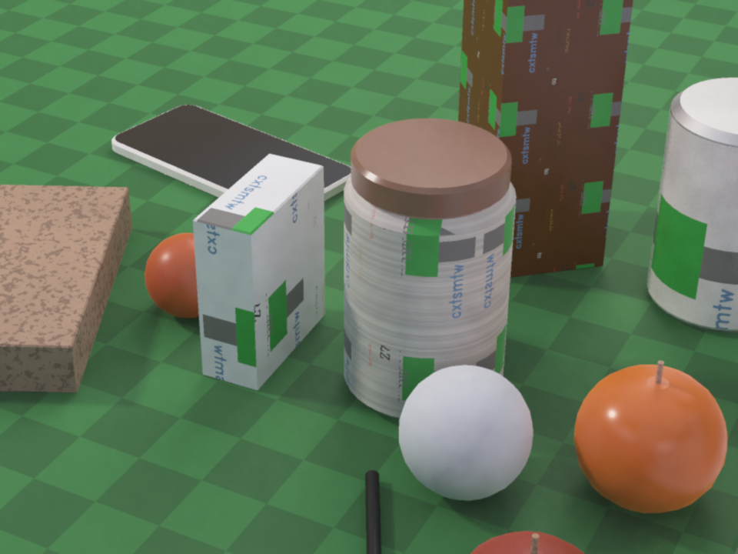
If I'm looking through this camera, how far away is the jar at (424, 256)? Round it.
about 60 centimeters
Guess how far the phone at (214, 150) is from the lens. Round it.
about 86 centimeters
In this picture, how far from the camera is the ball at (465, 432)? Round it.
about 57 centimeters
